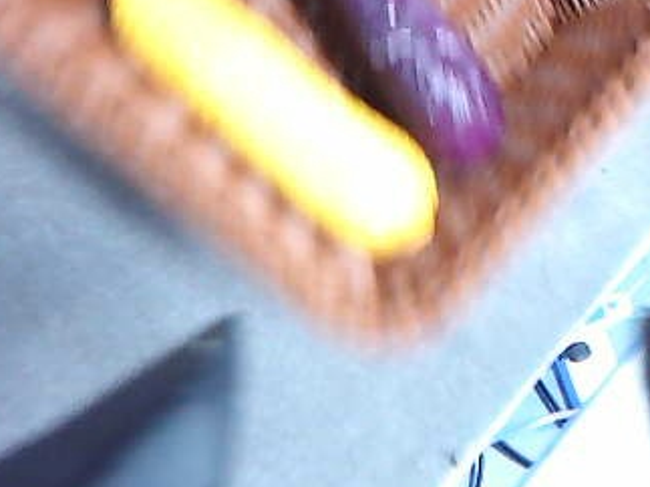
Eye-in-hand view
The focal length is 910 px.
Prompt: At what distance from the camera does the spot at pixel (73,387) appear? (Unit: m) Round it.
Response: 0.40

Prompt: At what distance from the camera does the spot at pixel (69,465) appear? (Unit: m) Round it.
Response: 0.08

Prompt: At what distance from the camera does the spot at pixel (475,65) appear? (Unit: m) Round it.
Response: 0.32

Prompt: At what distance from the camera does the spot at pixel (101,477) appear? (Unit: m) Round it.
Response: 0.08

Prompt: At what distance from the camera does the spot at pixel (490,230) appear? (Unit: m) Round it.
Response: 0.29

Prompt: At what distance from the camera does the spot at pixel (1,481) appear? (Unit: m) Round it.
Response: 0.07

